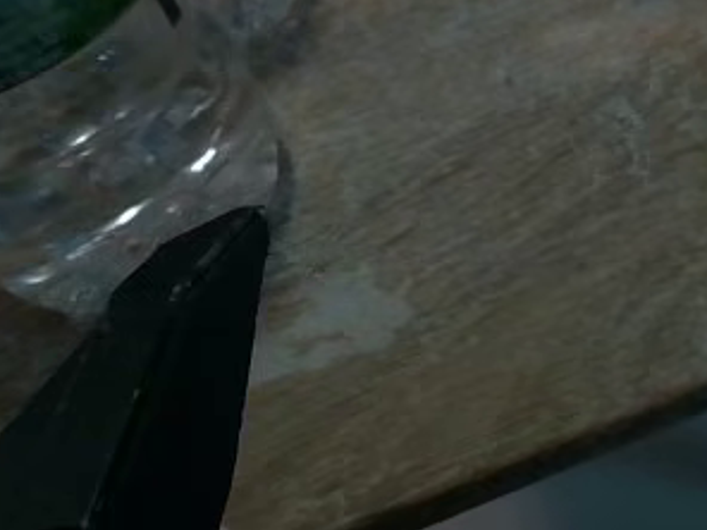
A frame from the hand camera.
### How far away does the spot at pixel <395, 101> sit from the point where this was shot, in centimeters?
approx. 22.5cm

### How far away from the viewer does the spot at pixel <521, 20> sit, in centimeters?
approx. 23.3cm

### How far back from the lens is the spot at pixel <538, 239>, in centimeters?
approx. 18.5cm

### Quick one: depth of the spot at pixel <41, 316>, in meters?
approx. 0.213m

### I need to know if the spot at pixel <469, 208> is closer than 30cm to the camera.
yes

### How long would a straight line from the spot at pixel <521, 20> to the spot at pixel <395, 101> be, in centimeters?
approx. 4.0cm

